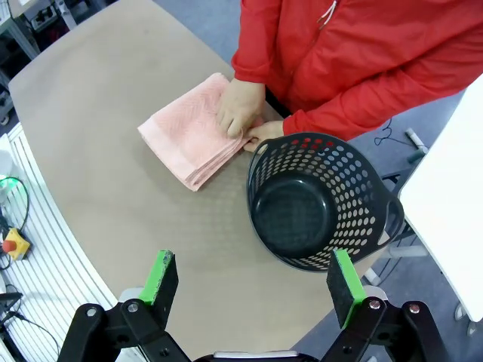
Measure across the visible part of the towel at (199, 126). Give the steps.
Real span: about 18.9 cm
Opposite edges: (176, 99), (228, 160)
Apparent span = sqrt((228 - 176)^2 + (160 - 99)^2) = 80 px
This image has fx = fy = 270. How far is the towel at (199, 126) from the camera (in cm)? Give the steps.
Distance from the camera = focal length * real span / apparent span = 270 * 18.9 / 80 = 63.8 cm
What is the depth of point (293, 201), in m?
0.634
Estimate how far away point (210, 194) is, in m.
0.627
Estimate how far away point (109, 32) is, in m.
0.733
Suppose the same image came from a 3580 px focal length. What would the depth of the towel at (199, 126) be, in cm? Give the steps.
Distance from the camera = focal length * real span / apparent span = 3580 * 18.9 / 80 = 845.8 cm
